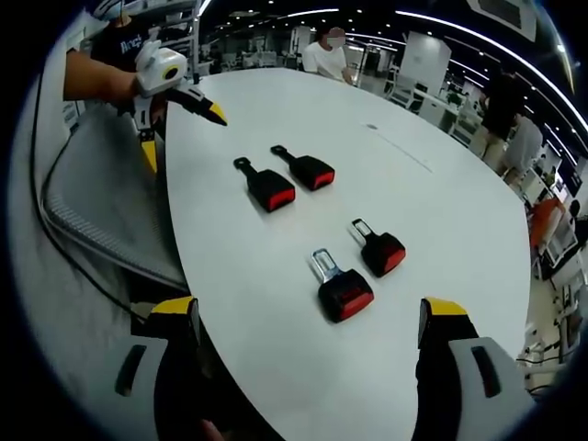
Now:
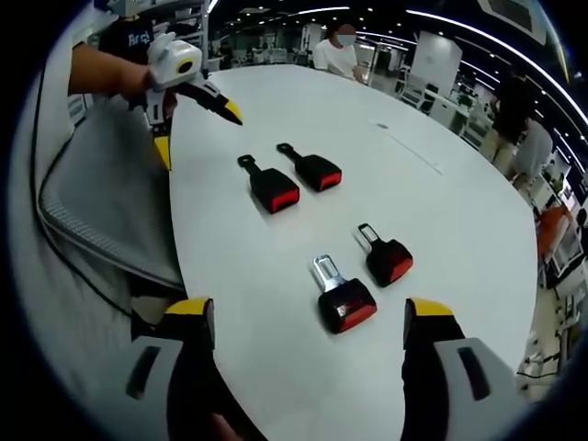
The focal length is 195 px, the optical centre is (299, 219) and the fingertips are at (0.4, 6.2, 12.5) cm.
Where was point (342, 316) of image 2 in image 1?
[341, 305]
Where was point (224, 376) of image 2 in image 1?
[230, 370]
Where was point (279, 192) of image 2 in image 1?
[276, 191]
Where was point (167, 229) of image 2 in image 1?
[168, 229]
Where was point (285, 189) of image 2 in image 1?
[281, 189]
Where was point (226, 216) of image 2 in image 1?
[224, 215]
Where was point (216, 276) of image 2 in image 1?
[215, 273]
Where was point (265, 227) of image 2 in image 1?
[262, 225]
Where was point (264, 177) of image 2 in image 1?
[260, 178]
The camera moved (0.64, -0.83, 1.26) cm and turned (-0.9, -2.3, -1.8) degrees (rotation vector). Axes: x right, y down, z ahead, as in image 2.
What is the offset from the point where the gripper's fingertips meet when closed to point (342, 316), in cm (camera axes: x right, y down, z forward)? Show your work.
In image 1: (341, 305)
Lens distortion: too large to triangulate
Depth by eye ≈ 17.3 cm
Right of the camera ≈ 4.3 cm
Down from the camera ≈ 9.6 cm
From the fingertips = (right, down, depth) − fingertips = (4.3, 9.6, 17.3) − (0.4, 6.2, 12.5) = (3.9, 3.4, 4.8) cm
If I closed now, would that point be between the fingertips? no
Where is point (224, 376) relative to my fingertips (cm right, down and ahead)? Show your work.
In image 1: (230, 370)
Lens distortion: too large to triangulate
Depth by eye ≈ 13.8 cm
Right of the camera ≈ -7.5 cm
Down from the camera ≈ 15.8 cm
From the fingertips = (right, down, depth) − fingertips = (-7.5, 15.8, 13.8) − (0.4, 6.2, 12.5) = (-7.9, 9.6, 1.3) cm
If I closed now, would that point be between the fingertips? no
